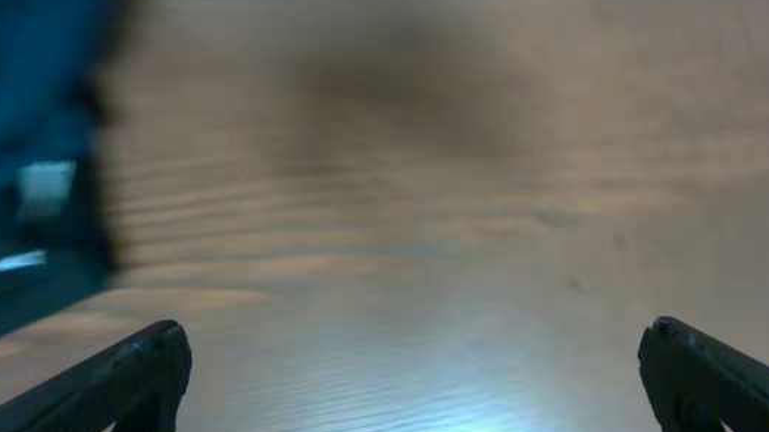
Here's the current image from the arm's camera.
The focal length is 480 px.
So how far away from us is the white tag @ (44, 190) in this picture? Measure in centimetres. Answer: 25.7
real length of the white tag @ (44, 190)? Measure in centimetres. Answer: 3.2
